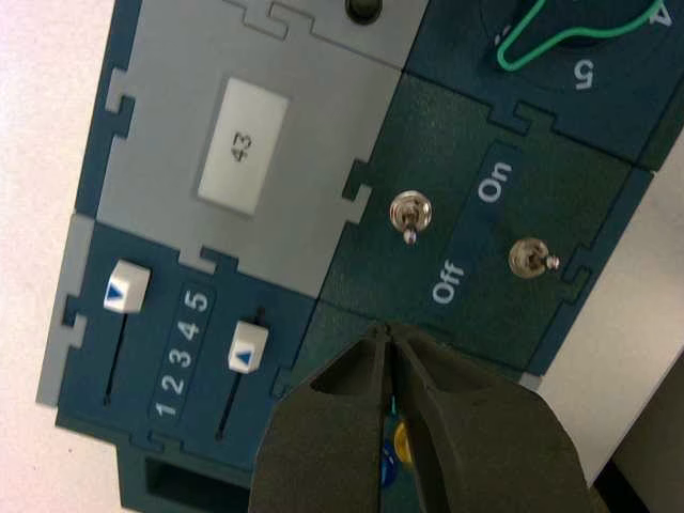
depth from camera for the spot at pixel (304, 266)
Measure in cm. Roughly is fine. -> approximately 20cm
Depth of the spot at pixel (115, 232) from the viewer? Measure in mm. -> approximately 202mm
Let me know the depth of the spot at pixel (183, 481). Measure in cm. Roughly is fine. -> approximately 25cm
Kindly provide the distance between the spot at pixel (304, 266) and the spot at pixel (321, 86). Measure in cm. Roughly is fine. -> approximately 7cm
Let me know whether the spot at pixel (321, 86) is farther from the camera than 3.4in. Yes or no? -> yes
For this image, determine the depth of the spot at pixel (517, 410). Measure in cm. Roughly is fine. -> approximately 8cm
